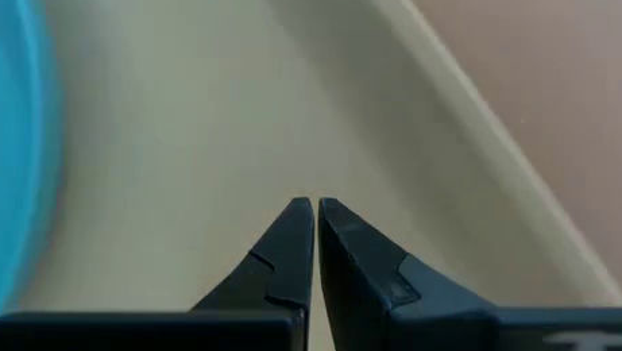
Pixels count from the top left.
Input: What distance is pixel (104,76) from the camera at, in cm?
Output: about 17.4 centimetres
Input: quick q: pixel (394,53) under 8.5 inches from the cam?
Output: yes
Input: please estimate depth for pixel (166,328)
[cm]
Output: about 3.5 centimetres
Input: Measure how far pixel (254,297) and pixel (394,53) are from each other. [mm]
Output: about 111 millimetres
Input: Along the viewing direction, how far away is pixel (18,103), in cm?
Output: about 17.6 centimetres
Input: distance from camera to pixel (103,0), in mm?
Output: about 171 millimetres
